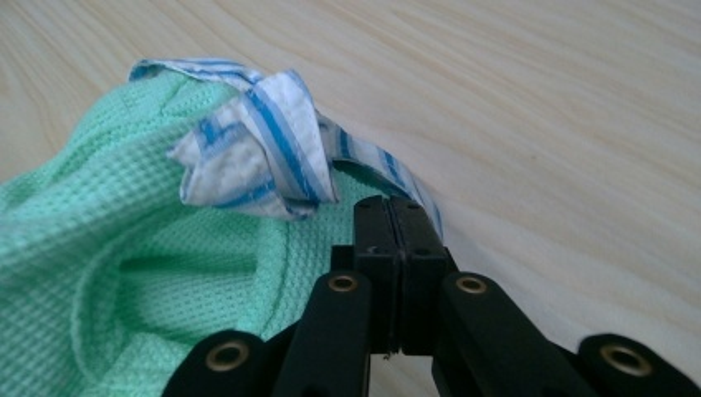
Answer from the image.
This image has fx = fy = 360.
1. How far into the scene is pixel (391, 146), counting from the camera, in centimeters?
15.1
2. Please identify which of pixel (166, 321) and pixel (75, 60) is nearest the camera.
pixel (166, 321)
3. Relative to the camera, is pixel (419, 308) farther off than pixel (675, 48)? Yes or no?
No
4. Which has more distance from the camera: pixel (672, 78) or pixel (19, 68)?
pixel (19, 68)
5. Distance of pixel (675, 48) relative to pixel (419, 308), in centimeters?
18.3
